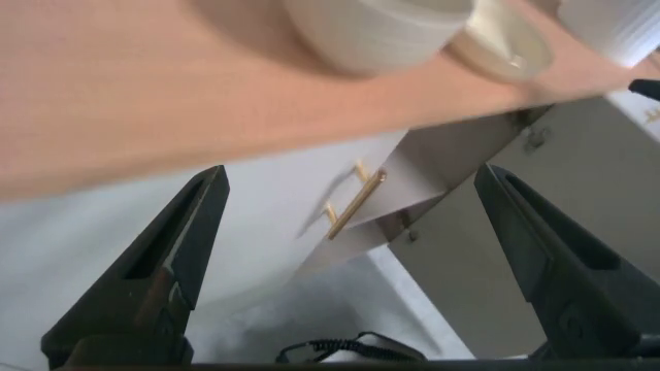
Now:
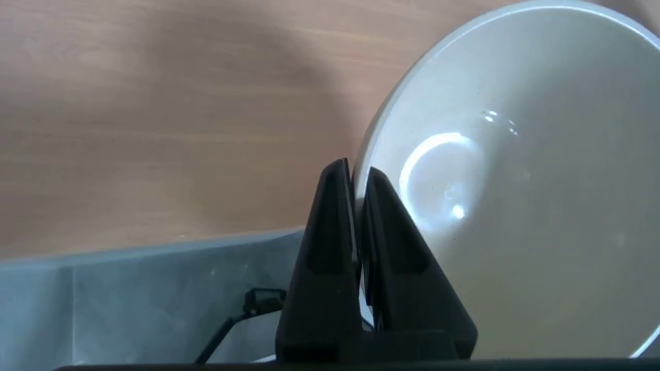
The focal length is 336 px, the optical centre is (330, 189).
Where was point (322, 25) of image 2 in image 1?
out of view
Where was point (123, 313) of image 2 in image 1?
out of view
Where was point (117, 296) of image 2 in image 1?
out of view
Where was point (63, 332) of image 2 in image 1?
out of view
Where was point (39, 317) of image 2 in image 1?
out of view
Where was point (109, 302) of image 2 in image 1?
out of view
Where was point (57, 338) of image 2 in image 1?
out of view
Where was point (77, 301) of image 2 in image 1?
out of view
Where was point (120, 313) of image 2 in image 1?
out of view
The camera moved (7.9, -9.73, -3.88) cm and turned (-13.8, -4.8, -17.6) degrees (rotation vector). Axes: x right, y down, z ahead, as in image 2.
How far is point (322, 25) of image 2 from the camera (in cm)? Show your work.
Same point in image 1: out of view, so can't triangulate
Depth by eye: about 28.1 cm
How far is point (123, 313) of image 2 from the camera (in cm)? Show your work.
Same point in image 1: out of view, so can't triangulate
Depth by eye: about 81.6 cm
